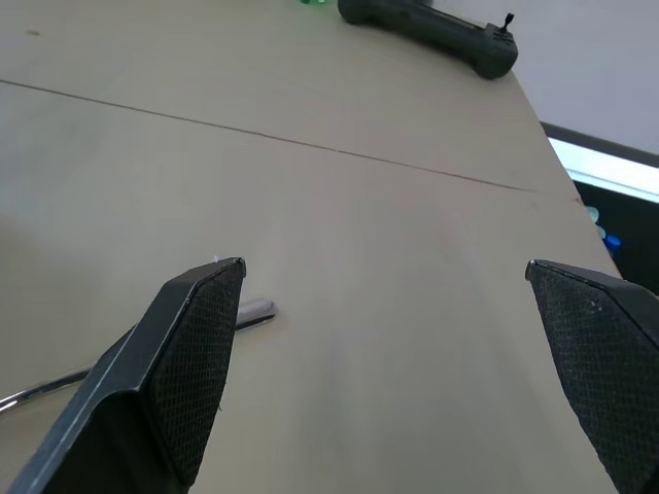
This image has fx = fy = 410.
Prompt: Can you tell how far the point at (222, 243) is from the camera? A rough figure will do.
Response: 22 cm

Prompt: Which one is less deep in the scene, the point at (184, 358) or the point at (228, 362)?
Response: The point at (184, 358)

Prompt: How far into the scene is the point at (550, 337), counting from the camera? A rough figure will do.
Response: 9 cm

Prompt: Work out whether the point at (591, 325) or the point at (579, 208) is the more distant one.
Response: The point at (579, 208)

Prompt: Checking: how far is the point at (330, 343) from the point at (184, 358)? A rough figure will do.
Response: 13 cm

